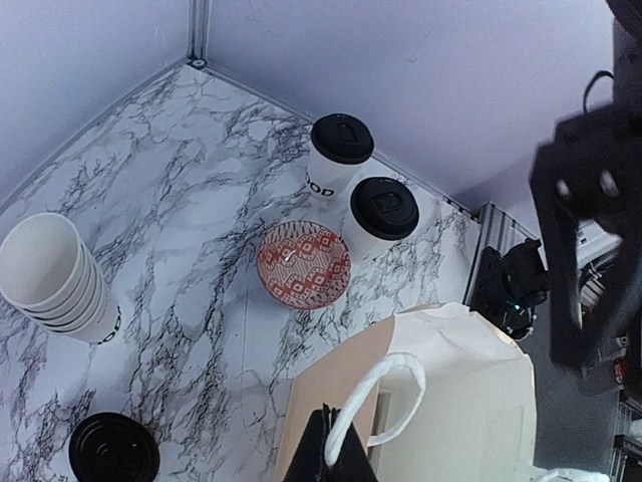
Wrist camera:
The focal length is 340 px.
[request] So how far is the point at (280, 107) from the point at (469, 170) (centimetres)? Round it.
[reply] about 39 centimetres
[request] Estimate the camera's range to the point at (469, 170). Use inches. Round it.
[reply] about 24 inches
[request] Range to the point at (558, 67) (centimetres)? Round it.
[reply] about 39 centimetres
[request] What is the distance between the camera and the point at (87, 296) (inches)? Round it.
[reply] about 10 inches
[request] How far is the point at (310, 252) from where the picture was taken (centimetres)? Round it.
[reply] about 46 centimetres
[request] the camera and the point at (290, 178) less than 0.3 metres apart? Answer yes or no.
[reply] no
